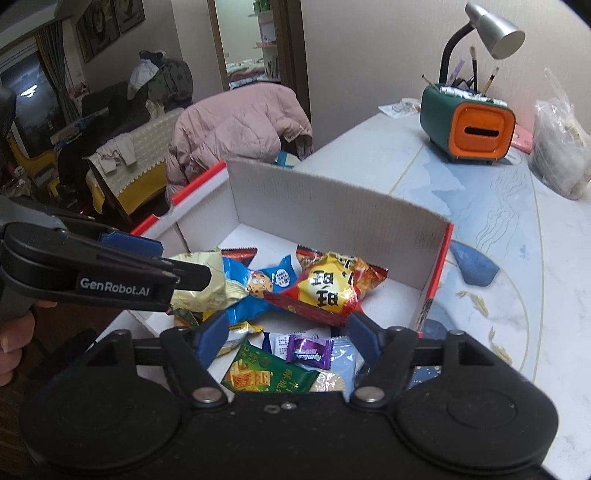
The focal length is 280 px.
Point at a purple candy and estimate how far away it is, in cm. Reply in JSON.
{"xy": [309, 353], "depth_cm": 22.0}
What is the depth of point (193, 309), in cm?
23.2
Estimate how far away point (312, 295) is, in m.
0.241
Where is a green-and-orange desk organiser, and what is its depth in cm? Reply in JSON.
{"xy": [467, 122], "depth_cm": 41.4}
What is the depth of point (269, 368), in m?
0.220
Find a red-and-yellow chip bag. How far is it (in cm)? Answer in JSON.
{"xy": [329, 284], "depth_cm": 24.1}
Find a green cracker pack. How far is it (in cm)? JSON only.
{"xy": [265, 377], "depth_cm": 21.7}
